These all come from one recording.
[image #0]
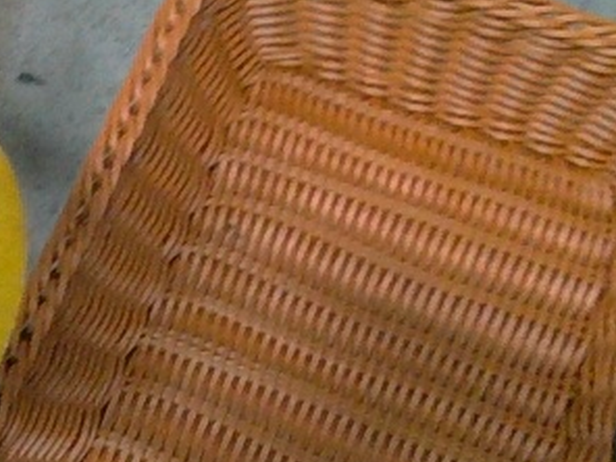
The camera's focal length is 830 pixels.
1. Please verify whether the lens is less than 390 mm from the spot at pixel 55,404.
Yep
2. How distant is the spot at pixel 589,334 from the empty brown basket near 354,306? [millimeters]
About 96 mm
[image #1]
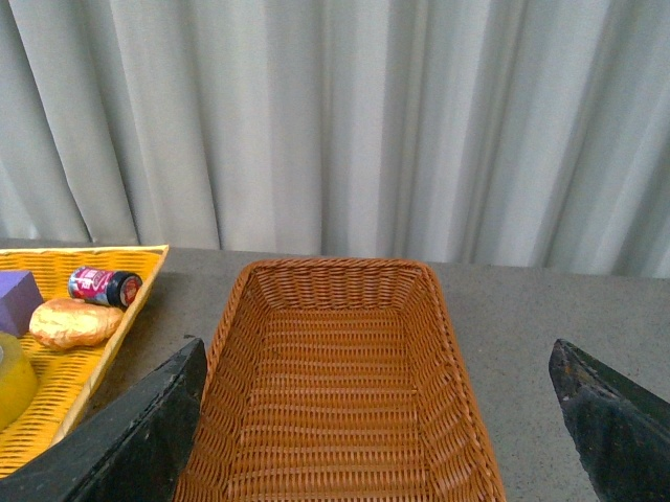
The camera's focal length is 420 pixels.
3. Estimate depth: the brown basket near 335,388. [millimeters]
About 432 mm
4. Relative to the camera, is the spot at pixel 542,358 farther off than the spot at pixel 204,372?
Yep
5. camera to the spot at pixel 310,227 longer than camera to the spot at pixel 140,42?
Yep
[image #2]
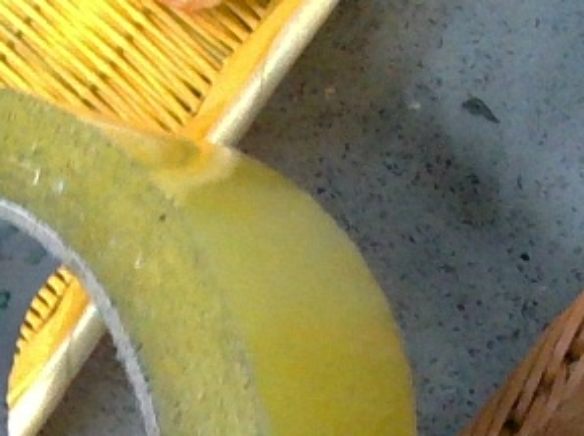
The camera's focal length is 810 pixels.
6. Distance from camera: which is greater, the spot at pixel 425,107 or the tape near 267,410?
The spot at pixel 425,107
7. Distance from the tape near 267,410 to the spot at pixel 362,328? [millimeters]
About 30 mm
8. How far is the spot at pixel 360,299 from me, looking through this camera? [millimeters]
About 123 mm
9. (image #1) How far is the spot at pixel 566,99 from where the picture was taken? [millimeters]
About 536 mm
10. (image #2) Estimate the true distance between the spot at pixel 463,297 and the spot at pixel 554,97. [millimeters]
About 72 mm
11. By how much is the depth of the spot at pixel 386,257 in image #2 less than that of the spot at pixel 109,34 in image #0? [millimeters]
113 mm
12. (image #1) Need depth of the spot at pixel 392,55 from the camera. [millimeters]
About 525 mm
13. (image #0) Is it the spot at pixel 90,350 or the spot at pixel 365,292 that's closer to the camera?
The spot at pixel 90,350
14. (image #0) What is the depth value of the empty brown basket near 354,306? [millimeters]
About 343 mm
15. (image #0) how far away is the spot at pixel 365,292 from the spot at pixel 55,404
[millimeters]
About 132 mm
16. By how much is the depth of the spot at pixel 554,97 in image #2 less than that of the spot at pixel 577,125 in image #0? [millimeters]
103 mm
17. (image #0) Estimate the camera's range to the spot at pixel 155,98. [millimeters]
About 304 mm
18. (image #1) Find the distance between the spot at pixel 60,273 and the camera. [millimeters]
About 583 mm
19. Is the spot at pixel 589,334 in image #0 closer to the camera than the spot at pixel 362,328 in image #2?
Nope
